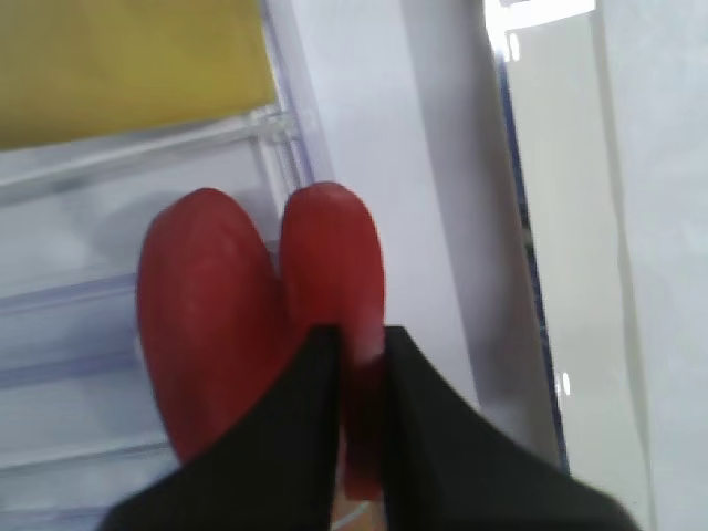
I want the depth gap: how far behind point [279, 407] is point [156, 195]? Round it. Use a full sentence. How much farther point [156, 195] is than point [279, 407] from the camera: 10 centimetres.
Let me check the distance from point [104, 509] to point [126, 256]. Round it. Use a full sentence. In the real scene, point [104, 509] and point [126, 256] are separated by 11 centimetres, point to point.
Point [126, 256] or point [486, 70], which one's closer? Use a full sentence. In the depth comparison of point [486, 70] and point [126, 256], the closer one is point [486, 70].
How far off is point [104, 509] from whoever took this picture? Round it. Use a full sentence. Relative to the camera, point [104, 509] sits at a depth of 23 centimetres.
